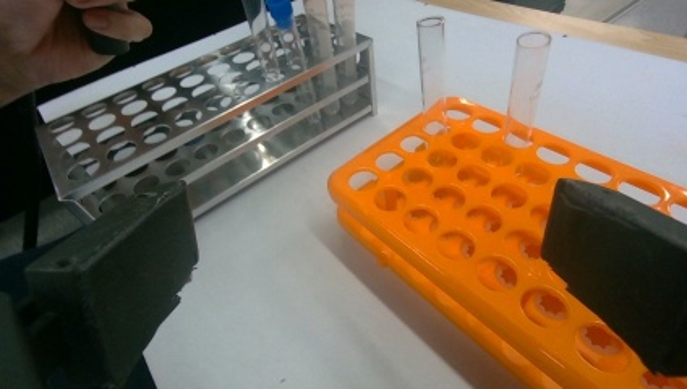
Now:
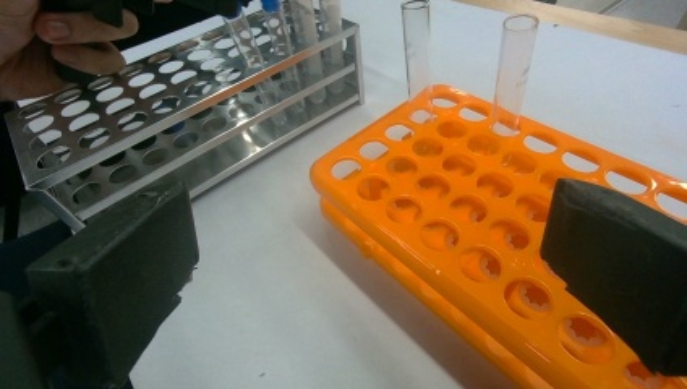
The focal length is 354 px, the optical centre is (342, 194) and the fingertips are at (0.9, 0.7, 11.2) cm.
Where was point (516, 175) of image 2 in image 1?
[529, 186]
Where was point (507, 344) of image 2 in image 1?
[523, 350]
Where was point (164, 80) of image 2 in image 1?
[185, 94]
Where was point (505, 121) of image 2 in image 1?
[517, 133]
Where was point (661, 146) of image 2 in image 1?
[674, 156]
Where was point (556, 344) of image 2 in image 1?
[573, 352]
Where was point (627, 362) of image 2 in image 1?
[643, 370]
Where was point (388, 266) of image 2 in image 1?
[404, 274]
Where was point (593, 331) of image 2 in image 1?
[609, 340]
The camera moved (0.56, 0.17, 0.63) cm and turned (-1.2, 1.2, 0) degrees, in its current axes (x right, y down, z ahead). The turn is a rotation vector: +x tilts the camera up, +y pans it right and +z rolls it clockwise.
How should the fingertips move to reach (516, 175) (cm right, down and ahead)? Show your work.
Same point in image 1: (529, 186)
Lens distortion: small
With the camera's turn undone = (529, 186) rotated by (1.2, -1.2, 0) degrees = (520, 179)
Disparity in x = 520 - 516 = 4 px, too small to triangulate
Estimated depth ≈ 18.4 cm
Right of the camera = (x - centre x) · depth / focal length = (516 - 342) · 18.4 / 354 = 9.0 cm
Down from the camera = (y - centre y) · depth / focal length = (175 - 194) · 18.4 / 354 = -1.0 cm
From the fingertips = (right, down, depth) - fingertips = (9.0, -1.0, 18.4) - (0.9, 0.7, 11.2) = (8.1, -1.7, 7.2) cm
Between the fingers? no
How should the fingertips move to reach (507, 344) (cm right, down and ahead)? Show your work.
Same point in image 1: (523, 350)
Lens distortion: small
With the camera's turn undone = (523, 350) rotated by (1.2, -1.2, 0) degrees = (512, 340)
Disparity in x = 512 - 507 = 5 px, too small to triangulate
Estimated depth ≈ 13.6 cm
Right of the camera = (x - centre x) · depth / focal length = (507 - 342) · 13.6 / 354 = 6.3 cm
Down from the camera = (y - centre y) · depth / focal length = (344 - 194) · 13.6 / 354 = 5.8 cm
From the fingertips = (right, down, depth) - fingertips = (6.3, 5.8, 13.6) - (0.9, 0.7, 11.2) = (5.4, 5.1, 2.4) cm
Between the fingers? no
